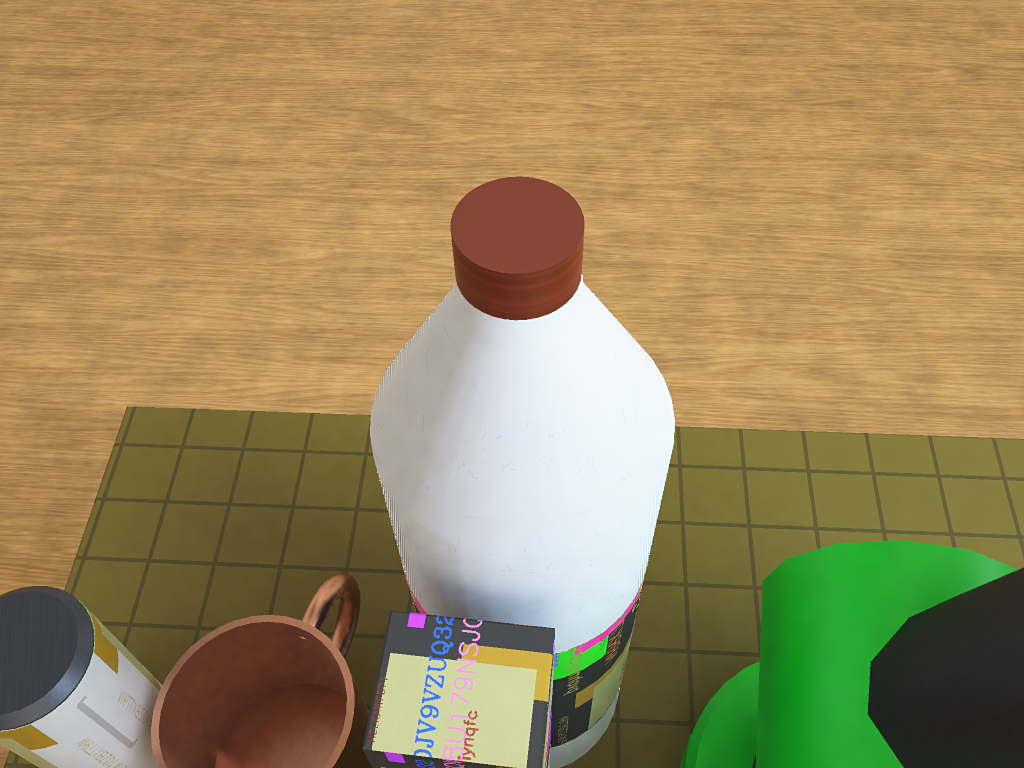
camera-to-point at (164, 282) distance (meters): 1.58
distance from camera to the mug located at (267, 693) (meters): 0.47
depth at the bottle located at (528, 449) (meters): 0.24
the point at (642, 139) z-depth (meters): 1.76
